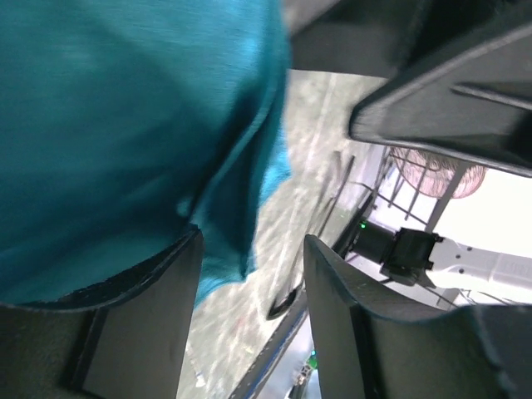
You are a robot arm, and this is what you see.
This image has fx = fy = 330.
Is the napkin at [125, 125] right of the gripper or left of it?
a. left
b. right
a

